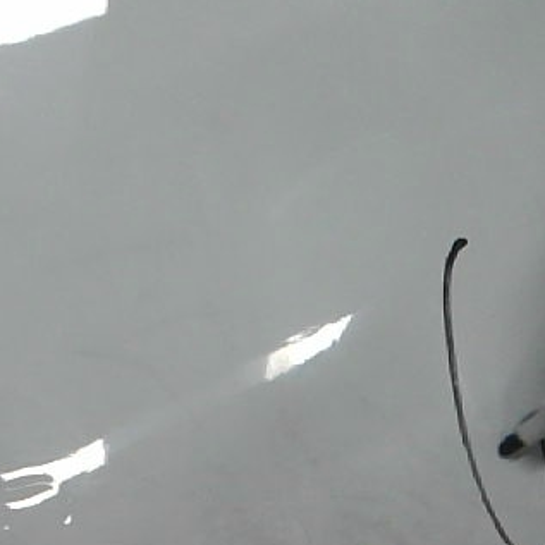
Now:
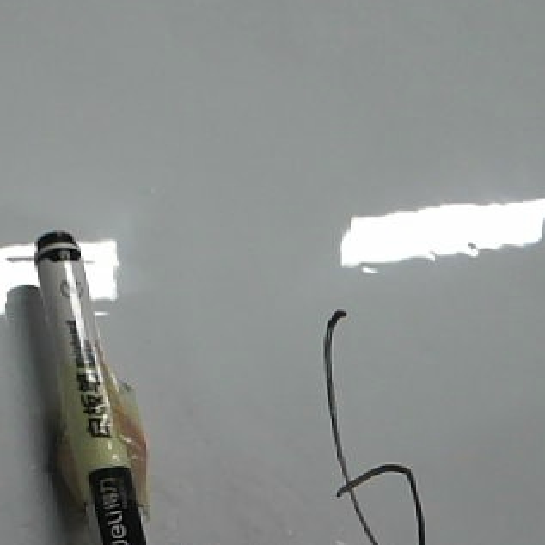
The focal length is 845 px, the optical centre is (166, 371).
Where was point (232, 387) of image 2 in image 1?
[336, 385]
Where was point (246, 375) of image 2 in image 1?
[351, 364]
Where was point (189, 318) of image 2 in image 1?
[278, 302]
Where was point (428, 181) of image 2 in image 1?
out of view
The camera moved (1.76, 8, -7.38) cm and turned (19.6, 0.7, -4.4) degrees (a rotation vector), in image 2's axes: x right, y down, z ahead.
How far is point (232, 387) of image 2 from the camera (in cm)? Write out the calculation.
Same point in image 1: (336, 385)
Lens distortion: small
Corrected for the turn = (336, 385) rotated by (-19.6, -0.7, 4.4) degrees = (323, 701)
Parallax in y = 701 − 387 = 314 px
Pixels from centre = 701 − 371 = 330 px
Depth = (focal length × move down − pixels from centre × move ahead) ÷ parallax = (845 × 8 − 330 × (-7.38)) ÷ 314 = (6760 − (-2435.4)) ÷ 314 = 9195.4 ÷ 314 = 29.3 cm
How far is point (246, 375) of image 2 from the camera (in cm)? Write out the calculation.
Same point in image 1: (351, 364)
Lens distortion: small
Corrected for the turn = (351, 364) rotated by (-19.6, -0.7, 4.4) degrees = (339, 679)
Parallax in y = 679 − 375 = 304 px
Pixels from centre = 679 − 371 = 308 px
Depth = (focal length × move down − pixels from centre × move ahead) ÷ parallax = (845 × 8 − 308 × (-7.38)) ÷ 304 = (6760 − (-2273.04)) ÷ 304 = 9033.04 ÷ 304 = 29.7 cm
